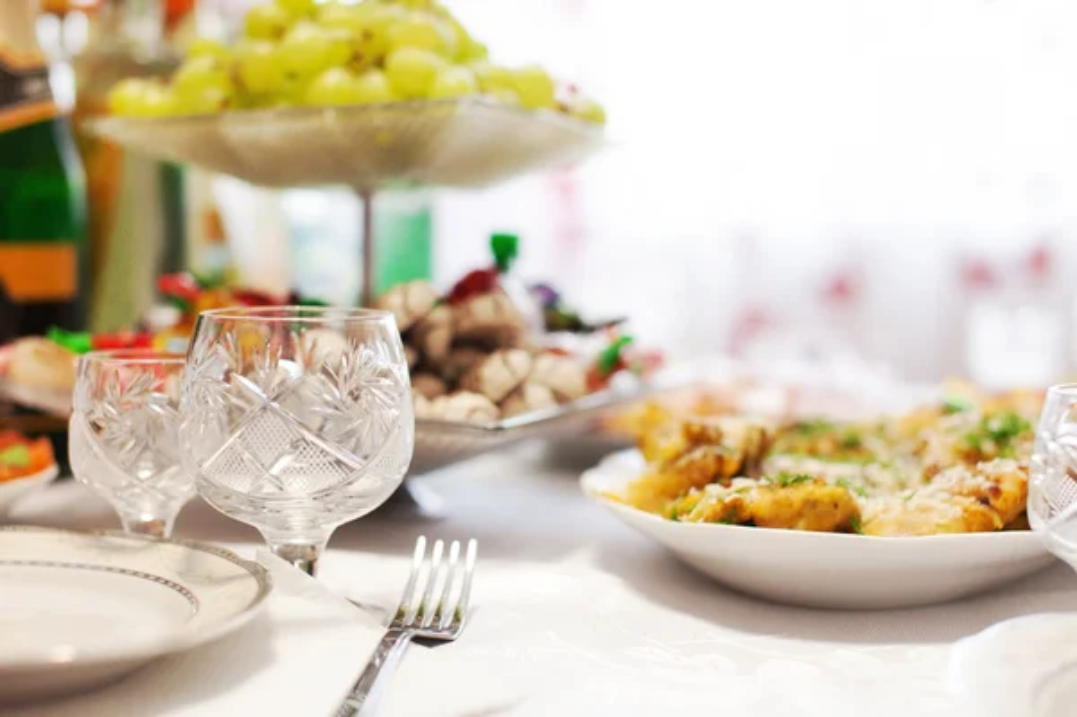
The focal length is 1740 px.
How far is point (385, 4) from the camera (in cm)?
102.2
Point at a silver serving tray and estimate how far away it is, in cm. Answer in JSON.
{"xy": [514, 428], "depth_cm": 87.6}
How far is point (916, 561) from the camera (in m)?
0.730
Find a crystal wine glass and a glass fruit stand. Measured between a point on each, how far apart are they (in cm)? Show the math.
Crystal wine glass: pixel (297, 419), depth ≈ 69.6 cm
Glass fruit stand: pixel (367, 146), depth ≈ 95.3 cm
Offset in the image plane ≈ 14.1 cm
Depth offset = 95.3 − 69.6 = 25.7 cm
Total distance = √(offset in the image plane² + depth offset²) = √(14.1² + 25.7²) = 29.3 cm
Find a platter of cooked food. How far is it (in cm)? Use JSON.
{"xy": [840, 502], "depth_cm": 75.0}
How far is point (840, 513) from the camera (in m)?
0.750
